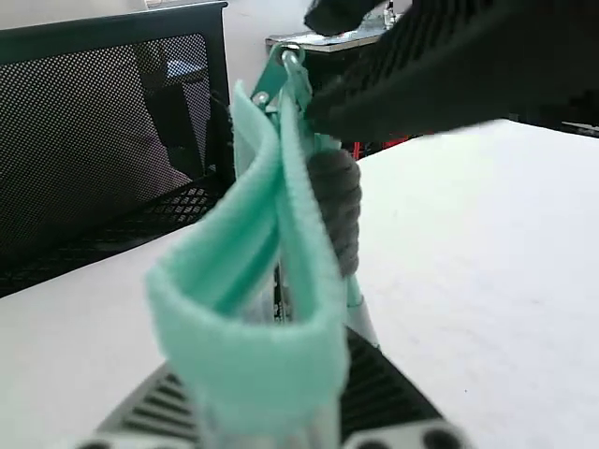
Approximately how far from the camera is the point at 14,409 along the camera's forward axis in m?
0.29

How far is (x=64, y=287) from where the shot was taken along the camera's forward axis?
1.336 feet

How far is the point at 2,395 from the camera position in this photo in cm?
30.4

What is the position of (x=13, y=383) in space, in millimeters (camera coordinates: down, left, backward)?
(115, 210, -312)

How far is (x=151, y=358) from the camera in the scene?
0.995 ft

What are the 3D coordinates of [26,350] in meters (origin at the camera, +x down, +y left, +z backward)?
(0.098, 0.219, -0.341)

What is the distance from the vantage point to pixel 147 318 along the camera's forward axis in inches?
13.49

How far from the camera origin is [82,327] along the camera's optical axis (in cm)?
35.0

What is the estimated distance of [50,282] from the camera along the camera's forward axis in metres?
0.42

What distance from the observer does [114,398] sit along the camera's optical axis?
0.28 m

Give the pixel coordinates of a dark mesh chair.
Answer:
[94,140]
